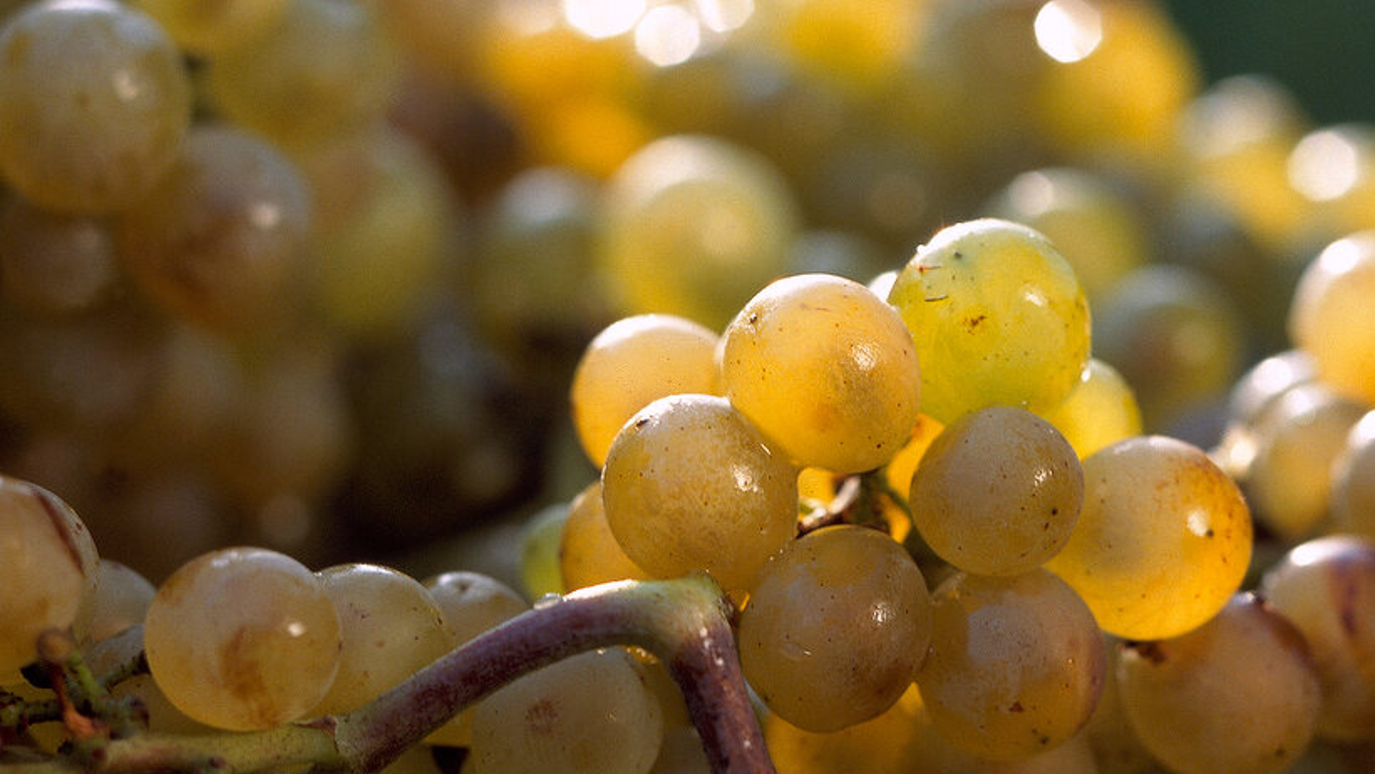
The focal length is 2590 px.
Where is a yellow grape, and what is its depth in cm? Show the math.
Pixel: (1156, 540)
Edge pixels: (1138, 639), (1174, 439)
Apparent span = √((1174 - 1138)² + (639 - 439)²) = 203 px
Actual span ≈ 1.5 cm
Distance = focal length × actual span / apparent span = 2590 × 1.5 / 203 = 19.1 cm
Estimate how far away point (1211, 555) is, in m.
0.188
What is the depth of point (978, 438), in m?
0.180
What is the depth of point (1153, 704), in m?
0.195
